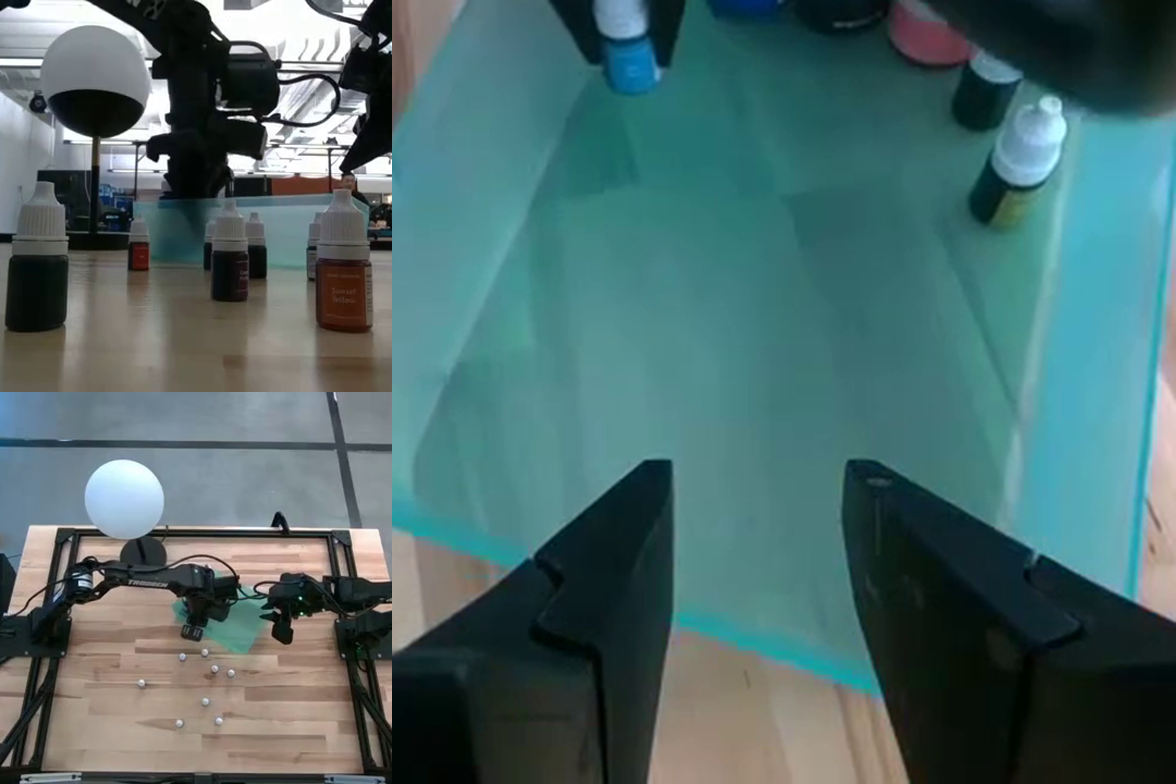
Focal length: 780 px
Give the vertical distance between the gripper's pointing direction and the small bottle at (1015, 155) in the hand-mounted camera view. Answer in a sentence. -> Looking through the wrist camera, the vertical separation between the gripper's forward line and the small bottle at (1015, 155) is 3 centimetres up.
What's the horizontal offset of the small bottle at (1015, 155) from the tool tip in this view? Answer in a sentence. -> In the left-right direction, the small bottle at (1015, 155) is displaced from the claw by 8 centimetres right.
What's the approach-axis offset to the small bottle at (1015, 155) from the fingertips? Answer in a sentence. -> In the pointing direction, the distance still to close between the jaws and the small bottle at (1015, 155) is 13 centimetres.
